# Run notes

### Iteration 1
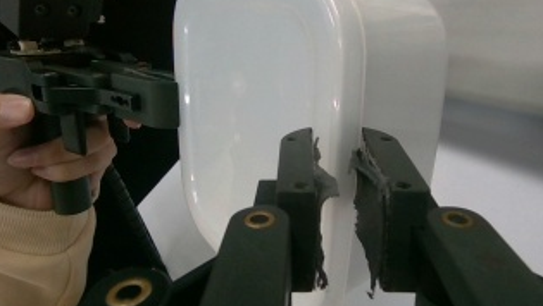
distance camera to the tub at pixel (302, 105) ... 4.4 inches

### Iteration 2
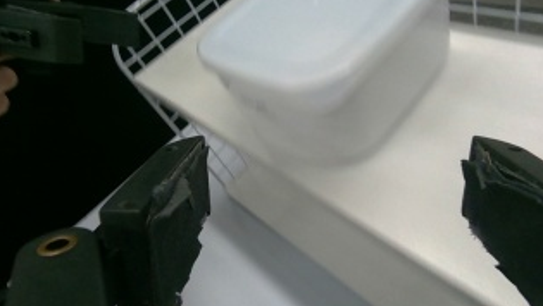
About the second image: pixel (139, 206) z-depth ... 2.7 inches
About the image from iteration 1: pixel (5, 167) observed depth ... 9.7 inches
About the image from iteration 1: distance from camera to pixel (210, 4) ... 6.0 inches
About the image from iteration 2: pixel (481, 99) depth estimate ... 7.9 inches
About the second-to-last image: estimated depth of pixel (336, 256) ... 3.9 inches
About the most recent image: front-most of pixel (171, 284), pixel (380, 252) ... pixel (171, 284)
